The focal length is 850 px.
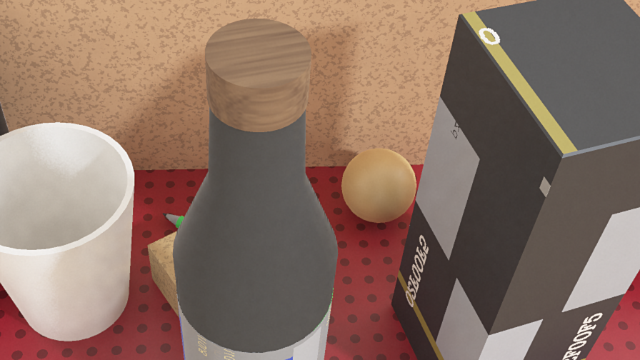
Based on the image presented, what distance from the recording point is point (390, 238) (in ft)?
1.608

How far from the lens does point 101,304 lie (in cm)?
41.5

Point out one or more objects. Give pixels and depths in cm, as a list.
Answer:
- bottle [256, 208]: 26.7 cm
- cup [60, 209]: 44.2 cm
- ball [378, 185]: 46.6 cm

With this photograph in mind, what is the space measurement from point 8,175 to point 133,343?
105mm

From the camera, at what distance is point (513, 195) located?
30.3 centimetres

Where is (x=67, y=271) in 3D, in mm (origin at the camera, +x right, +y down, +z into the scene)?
(-111, 40, 375)

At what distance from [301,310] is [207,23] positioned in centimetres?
19.3

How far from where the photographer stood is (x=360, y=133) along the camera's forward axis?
504mm

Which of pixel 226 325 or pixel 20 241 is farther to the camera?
pixel 20 241

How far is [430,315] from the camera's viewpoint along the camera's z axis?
0.407m

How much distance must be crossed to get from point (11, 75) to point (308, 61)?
10.42 inches

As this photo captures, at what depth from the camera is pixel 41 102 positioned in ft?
1.523

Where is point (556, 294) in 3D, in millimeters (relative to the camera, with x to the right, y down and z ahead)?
(95, 46, 342)

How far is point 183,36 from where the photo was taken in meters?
0.438

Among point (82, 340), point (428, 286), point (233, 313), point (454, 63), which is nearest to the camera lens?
point (233, 313)

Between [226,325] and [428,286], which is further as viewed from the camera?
[428,286]

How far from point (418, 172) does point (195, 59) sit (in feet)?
0.522

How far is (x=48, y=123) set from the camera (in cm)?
40.8
